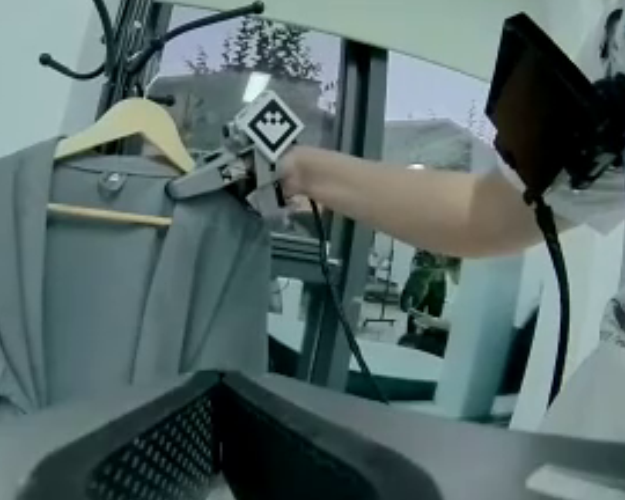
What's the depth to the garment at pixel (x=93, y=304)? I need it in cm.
38.5 cm.
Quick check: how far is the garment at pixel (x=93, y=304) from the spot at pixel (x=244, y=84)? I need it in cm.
80.3 cm.
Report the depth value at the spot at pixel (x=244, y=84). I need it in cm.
94.8 cm.
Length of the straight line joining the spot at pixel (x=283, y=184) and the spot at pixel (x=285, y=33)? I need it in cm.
74.0 cm.
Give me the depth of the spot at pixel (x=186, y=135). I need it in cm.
92.3 cm.
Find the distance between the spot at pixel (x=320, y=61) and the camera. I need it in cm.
99.6 cm.
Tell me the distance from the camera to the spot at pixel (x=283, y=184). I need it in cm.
48.3 cm.
